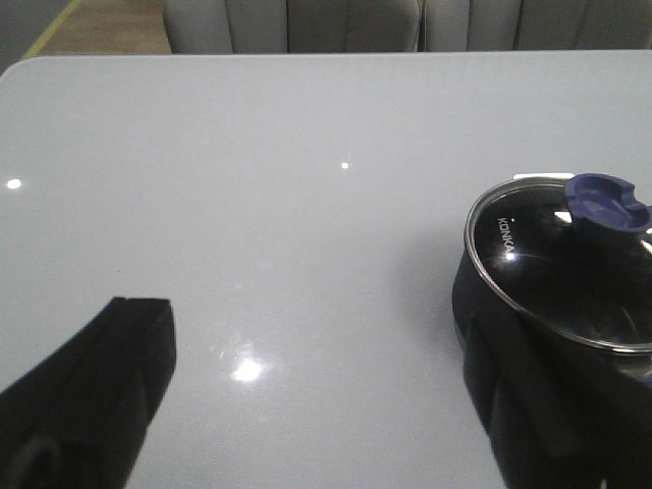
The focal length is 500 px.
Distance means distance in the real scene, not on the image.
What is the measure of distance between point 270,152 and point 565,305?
384 millimetres

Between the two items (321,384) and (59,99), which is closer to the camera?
(321,384)

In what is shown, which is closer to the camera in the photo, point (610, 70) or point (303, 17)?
point (610, 70)

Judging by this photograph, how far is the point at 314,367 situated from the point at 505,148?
390mm

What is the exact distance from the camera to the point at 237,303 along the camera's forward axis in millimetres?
445

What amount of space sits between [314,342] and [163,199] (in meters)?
0.244

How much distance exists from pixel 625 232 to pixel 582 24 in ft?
2.993

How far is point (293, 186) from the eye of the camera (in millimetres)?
566

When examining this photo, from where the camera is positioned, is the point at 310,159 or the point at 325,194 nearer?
the point at 325,194

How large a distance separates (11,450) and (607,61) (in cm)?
94.7

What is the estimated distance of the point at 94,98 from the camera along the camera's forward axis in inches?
27.27

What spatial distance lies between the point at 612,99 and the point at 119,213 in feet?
2.239

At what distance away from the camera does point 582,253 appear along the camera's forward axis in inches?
14.34

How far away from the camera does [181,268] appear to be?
0.472 m

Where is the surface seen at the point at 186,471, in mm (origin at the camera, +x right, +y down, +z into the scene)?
(-95, 169, 342)

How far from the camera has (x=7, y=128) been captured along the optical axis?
63.1 cm

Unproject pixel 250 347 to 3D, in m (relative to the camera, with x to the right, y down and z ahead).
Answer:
(-0.063, 0.104, 0.412)

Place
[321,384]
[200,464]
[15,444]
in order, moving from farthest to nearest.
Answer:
[321,384] > [200,464] > [15,444]

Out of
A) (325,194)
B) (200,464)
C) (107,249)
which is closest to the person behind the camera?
(200,464)

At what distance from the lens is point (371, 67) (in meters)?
0.787

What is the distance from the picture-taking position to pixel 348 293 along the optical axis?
455mm

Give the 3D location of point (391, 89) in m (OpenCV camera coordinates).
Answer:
(0.095, -0.195, 0.736)

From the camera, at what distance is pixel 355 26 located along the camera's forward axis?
102.8 centimetres
